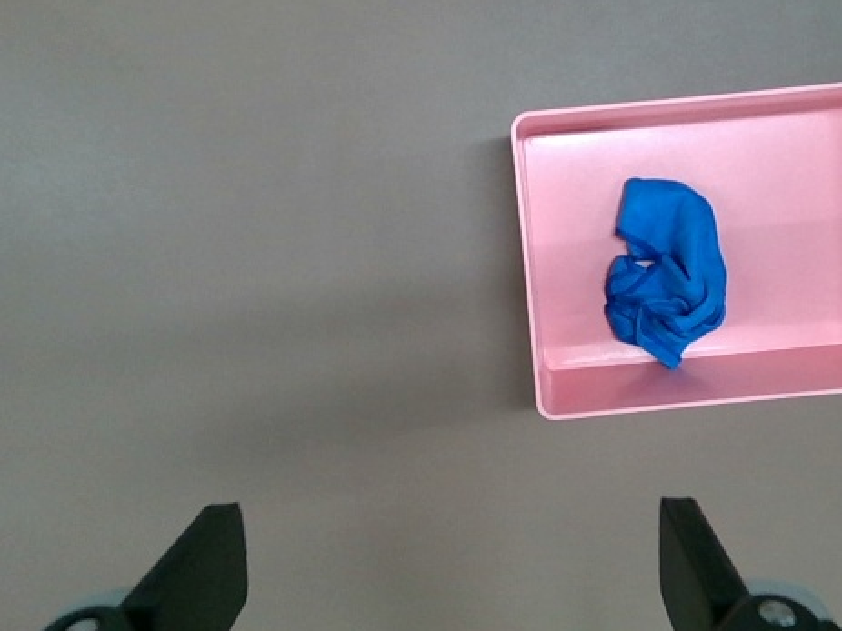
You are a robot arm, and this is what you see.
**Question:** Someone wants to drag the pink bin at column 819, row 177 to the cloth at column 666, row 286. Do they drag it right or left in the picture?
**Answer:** left

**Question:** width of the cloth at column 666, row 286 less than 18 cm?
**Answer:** yes

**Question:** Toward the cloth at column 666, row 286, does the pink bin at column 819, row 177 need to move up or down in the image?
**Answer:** down

